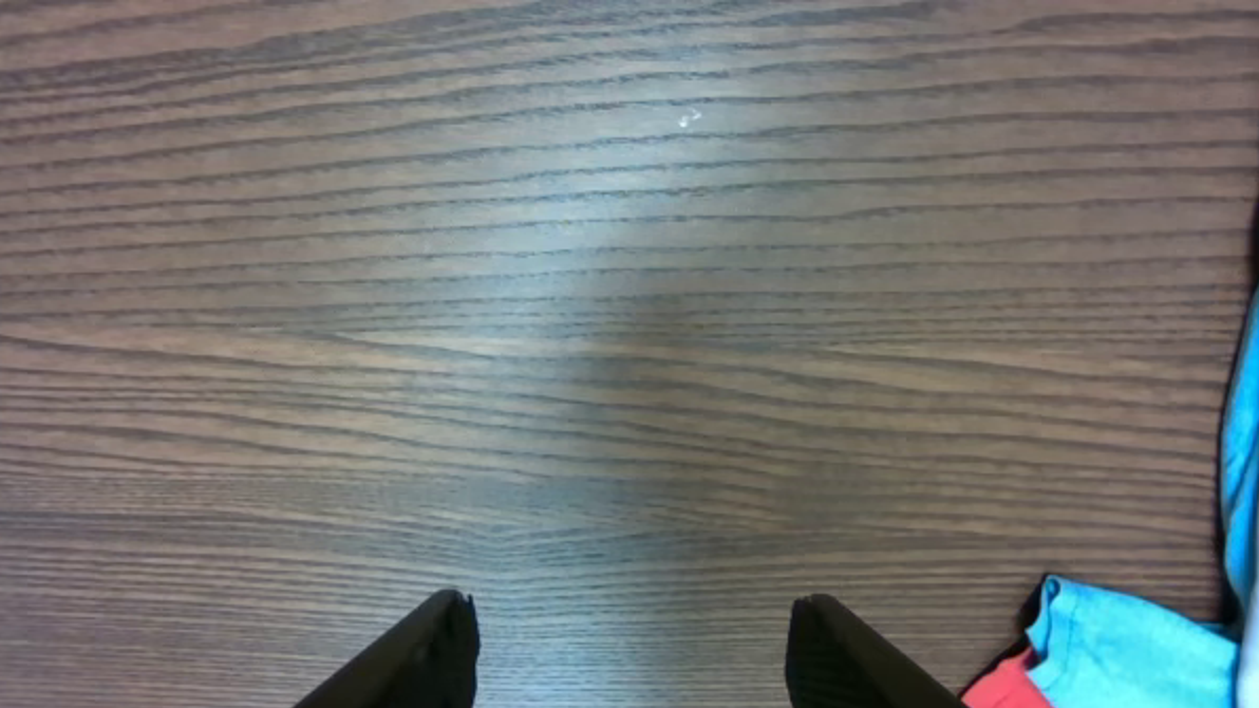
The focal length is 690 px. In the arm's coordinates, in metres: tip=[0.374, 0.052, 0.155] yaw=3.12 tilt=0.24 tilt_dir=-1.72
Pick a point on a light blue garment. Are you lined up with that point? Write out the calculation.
Light blue garment: at (1135, 673)
Going straight down, the gripper lands at: (618, 388)
Gap right in the image ≈ 0.200 m
Gap up in the image ≈ -0.108 m
Image right, in the arm's axes = (cos(yaw), sin(yaw)) = (cos(3.12), sin(3.12)) = (-1.000, 0.022)
Image up, in the arm's axes = (-sin(yaw), cos(yaw)) = (-0.022, -1.000)
Move = gap right * image right + gap up * image up = 0.200 * (-1.000, 0.022) + (-0.108) * (-0.022, -1.000) = (-0.198, 0.112) m
Goal = tip + move = (0.374, 0.052) + (-0.198, 0.112) = (0.176, 0.164) m
Distance to move = sqrt((-0.198)^2 + 0.112^2) = 0.227 m
Lined up (within 0.02 m)? 0.227 >= 0.02, so no
